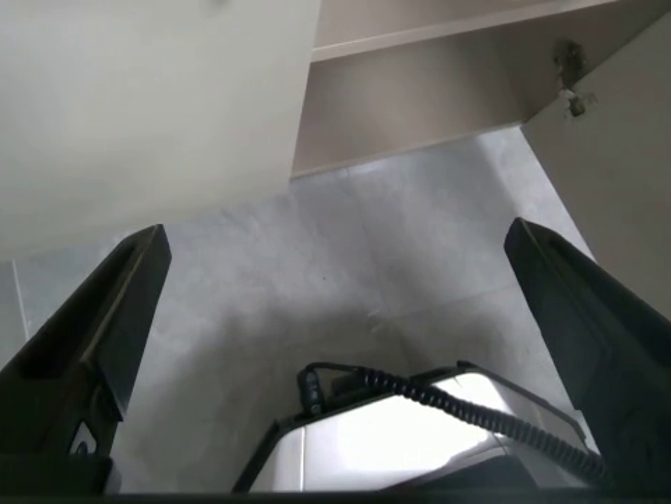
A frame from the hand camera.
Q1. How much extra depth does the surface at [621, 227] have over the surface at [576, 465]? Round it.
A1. Approximately 11 centimeters.

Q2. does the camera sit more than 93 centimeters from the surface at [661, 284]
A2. no

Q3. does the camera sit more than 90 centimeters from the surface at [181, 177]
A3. no

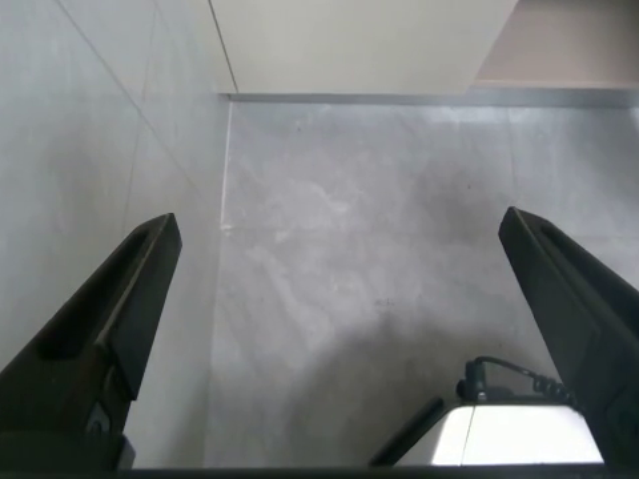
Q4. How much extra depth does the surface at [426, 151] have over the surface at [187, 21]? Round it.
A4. Approximately 29 centimeters.

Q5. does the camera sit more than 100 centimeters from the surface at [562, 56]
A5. no

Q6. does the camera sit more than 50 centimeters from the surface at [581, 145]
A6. yes

